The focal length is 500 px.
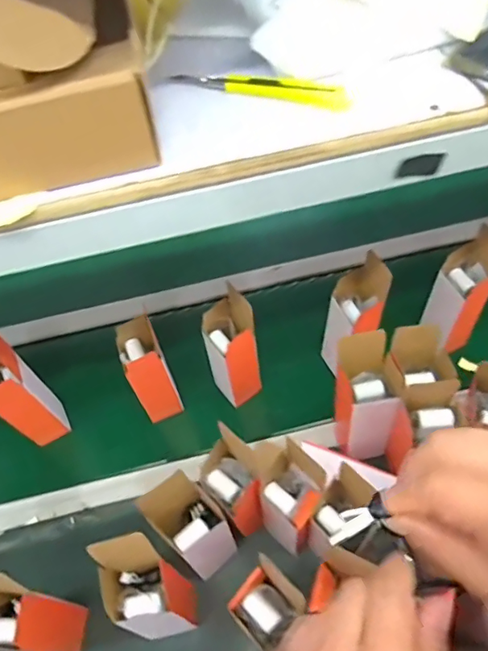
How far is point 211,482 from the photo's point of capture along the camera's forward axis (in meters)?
0.613

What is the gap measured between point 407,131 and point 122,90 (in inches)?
8.28

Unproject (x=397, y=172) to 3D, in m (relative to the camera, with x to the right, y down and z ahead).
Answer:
(0.123, -0.122, 0.399)

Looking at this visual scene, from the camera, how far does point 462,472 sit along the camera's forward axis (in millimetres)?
263

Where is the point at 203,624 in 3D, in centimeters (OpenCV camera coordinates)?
(-5.5, 40.6, 67.6)

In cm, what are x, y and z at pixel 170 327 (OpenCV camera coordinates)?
(-14.5, 0.4, 98.2)

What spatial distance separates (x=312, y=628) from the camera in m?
0.283

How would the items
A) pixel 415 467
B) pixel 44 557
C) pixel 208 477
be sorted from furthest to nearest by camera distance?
1. pixel 44 557
2. pixel 208 477
3. pixel 415 467

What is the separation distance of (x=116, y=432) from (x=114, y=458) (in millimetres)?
57

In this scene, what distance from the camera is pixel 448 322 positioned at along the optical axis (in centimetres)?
76.7

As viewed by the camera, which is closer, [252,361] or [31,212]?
[31,212]

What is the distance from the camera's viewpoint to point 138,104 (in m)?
0.325

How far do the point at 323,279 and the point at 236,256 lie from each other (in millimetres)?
429

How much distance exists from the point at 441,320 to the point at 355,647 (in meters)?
0.603

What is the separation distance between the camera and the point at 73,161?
0.358 meters

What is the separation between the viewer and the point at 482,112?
14.80 inches

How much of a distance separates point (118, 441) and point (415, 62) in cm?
93.6

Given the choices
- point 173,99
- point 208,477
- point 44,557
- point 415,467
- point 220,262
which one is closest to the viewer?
point 415,467

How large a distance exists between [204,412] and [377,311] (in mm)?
427

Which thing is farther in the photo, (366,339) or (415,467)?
(366,339)

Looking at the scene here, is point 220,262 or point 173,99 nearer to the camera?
point 173,99

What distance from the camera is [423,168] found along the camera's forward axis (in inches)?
15.80

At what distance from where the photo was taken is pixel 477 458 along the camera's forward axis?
263 millimetres
